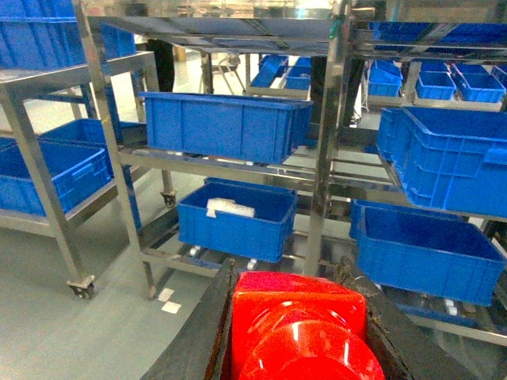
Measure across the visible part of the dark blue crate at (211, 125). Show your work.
Actual size ≈ 45.0 cm
Opposite edges: (148, 121), (293, 132)
Size in pixels = √((293 − 148)² + (132 − 121)²) = 145 px
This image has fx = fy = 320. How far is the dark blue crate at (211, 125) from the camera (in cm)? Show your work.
Distance = focal length × actual size / size in pixels = 320 × 45.0 / 145 = 99.3 cm
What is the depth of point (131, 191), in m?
1.096
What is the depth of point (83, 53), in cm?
120.0
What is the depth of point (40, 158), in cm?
103.4
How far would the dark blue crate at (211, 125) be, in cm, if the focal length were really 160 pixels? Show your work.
Distance = focal length × actual size / size in pixels = 160 × 45.0 / 145 = 49.7 cm
